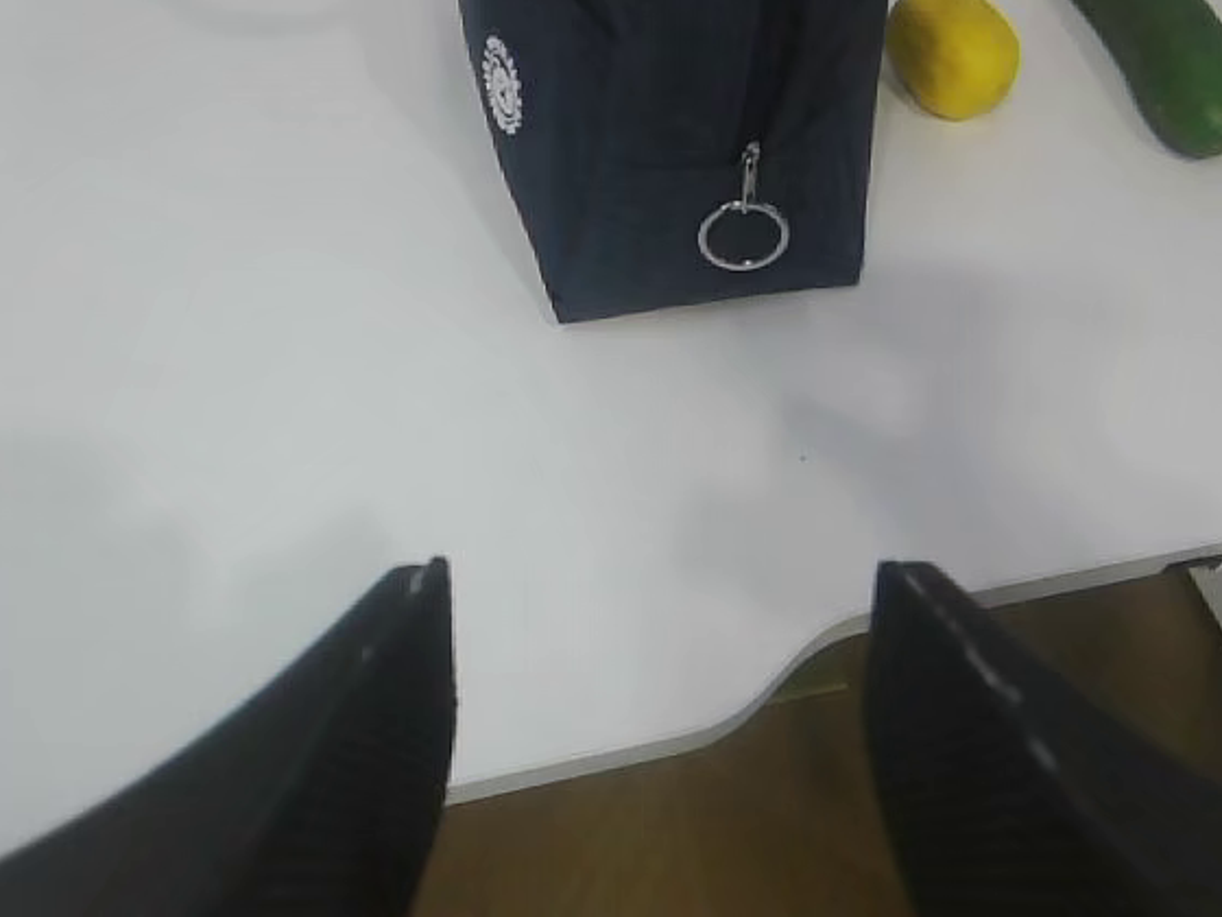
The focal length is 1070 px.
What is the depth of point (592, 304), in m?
0.360
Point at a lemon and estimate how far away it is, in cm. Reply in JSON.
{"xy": [954, 49], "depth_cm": 43.1}
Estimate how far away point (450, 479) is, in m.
0.336
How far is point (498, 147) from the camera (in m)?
0.389
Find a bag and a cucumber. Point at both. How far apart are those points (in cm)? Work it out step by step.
Bag: pixel (673, 27), depth ≈ 28.7 cm
Cucumber: pixel (1181, 64), depth ≈ 44.0 cm
Offset in the image plane ≈ 21.3 cm
Depth offset = 44.0 - 28.7 = 15.3 cm
Total distance = √(offset in the image plane² + depth offset²) = √(21.3² + 15.3²) = 26.2 cm
